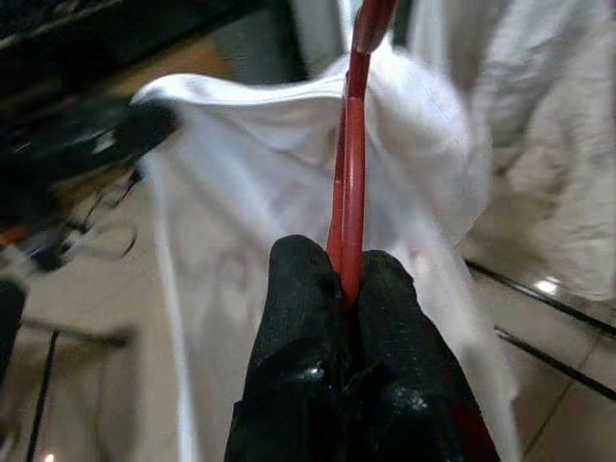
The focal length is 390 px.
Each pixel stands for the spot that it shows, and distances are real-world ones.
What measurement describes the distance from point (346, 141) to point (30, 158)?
152 millimetres

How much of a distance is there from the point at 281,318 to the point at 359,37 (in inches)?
2.76

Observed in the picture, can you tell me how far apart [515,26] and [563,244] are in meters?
0.276

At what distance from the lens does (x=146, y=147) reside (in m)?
0.176

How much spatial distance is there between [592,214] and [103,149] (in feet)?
1.720

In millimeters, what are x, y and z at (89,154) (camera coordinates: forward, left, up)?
(165, 93, 31)

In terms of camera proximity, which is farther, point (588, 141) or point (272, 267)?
point (588, 141)

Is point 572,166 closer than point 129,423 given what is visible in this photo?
Yes

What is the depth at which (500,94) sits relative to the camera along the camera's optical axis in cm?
49.1

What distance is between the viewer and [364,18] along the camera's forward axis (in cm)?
9.2

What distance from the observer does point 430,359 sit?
0.061 m

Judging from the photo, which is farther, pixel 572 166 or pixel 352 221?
pixel 572 166

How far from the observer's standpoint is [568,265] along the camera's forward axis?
51.8 cm

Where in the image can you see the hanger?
(348, 164)

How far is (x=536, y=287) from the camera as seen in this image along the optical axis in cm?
92.5

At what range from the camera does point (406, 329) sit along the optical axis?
65mm

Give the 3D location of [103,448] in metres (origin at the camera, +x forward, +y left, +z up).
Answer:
(0.894, 0.474, -0.506)

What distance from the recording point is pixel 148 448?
0.866 meters
